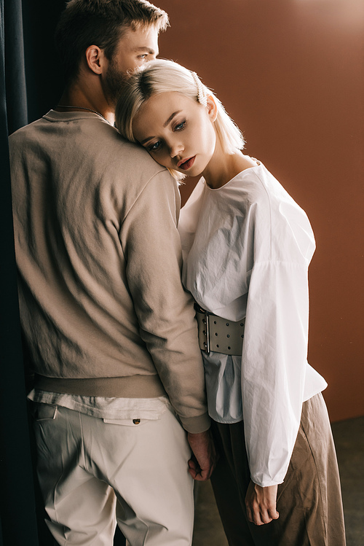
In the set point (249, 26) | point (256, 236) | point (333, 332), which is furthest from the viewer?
point (333, 332)

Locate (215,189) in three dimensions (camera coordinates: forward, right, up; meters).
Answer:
(0.95, 0.08, 0.19)

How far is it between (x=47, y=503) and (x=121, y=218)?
27.2 inches

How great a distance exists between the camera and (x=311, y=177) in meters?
2.12

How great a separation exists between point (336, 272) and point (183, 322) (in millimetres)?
1572

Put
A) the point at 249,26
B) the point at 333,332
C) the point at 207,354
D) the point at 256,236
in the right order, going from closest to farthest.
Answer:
the point at 256,236 → the point at 207,354 → the point at 249,26 → the point at 333,332

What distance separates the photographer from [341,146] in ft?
6.97

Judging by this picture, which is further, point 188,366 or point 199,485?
point 199,485

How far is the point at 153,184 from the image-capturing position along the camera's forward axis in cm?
84

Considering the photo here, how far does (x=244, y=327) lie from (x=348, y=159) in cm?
161

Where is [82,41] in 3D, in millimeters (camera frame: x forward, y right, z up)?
(943, -224, 522)

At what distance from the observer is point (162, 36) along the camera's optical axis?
72.1 inches

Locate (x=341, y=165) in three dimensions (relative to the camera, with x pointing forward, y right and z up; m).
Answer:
(2.14, 0.82, 0.55)

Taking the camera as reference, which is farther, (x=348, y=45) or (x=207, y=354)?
(x=348, y=45)

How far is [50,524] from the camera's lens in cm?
99

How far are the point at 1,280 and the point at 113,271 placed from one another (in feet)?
0.73

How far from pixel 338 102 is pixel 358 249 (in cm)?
76

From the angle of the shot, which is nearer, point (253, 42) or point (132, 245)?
point (132, 245)

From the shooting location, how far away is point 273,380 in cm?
82

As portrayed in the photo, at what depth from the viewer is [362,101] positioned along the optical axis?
2.11m

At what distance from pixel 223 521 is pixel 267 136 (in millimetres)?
1638

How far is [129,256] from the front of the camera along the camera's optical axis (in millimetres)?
843

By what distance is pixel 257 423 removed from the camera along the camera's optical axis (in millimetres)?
845
